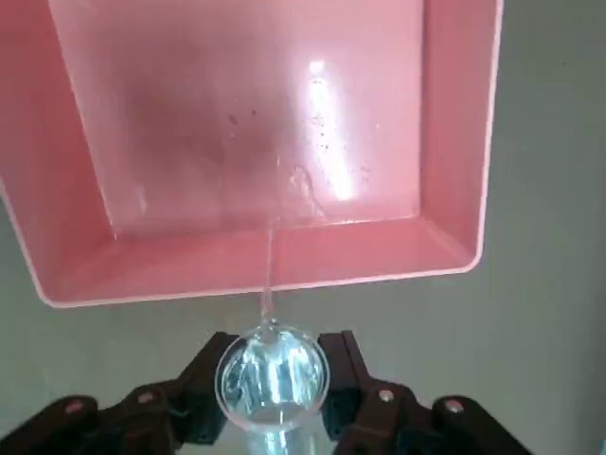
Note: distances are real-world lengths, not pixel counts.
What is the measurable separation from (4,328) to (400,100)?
46.1 centimetres

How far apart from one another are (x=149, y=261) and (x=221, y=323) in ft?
0.38

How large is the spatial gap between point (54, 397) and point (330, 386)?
452 millimetres

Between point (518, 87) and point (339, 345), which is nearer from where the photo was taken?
point (339, 345)

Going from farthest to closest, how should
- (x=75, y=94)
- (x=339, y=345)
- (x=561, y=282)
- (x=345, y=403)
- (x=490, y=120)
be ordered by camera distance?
(x=561, y=282) → (x=75, y=94) → (x=490, y=120) → (x=339, y=345) → (x=345, y=403)

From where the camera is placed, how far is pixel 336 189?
13.61 inches

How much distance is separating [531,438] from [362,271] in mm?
403

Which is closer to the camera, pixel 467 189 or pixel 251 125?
pixel 467 189

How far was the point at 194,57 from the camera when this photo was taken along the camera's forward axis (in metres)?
0.30

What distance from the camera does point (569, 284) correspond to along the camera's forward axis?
397 millimetres

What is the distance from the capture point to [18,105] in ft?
0.81

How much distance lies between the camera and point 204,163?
1.089ft

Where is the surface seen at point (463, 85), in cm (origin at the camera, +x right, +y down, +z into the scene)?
(11.0, -10.2, 25.4)

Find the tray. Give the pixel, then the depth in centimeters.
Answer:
[454,143], 27.8 centimeters

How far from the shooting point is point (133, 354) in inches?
15.87

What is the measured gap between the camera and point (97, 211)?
32.9cm

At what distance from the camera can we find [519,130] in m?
0.34

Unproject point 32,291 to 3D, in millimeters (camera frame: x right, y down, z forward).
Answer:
(-279, 61, 371)
